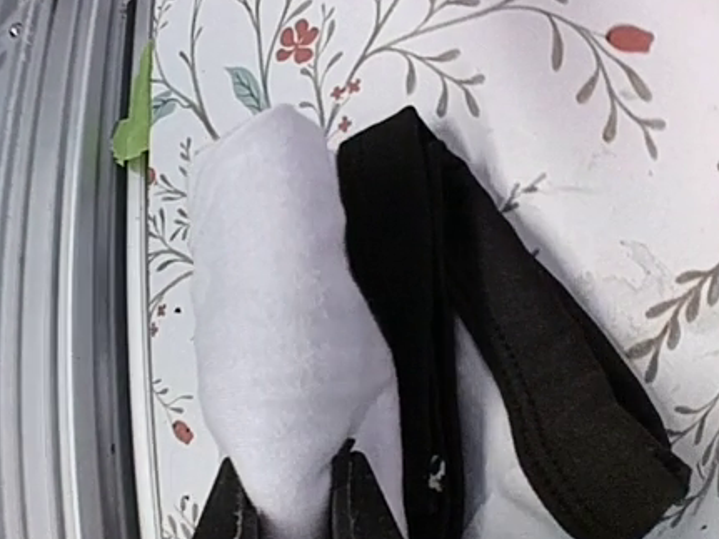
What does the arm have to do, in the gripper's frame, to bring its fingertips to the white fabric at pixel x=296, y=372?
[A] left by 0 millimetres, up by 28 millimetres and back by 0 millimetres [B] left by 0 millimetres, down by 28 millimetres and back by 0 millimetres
A
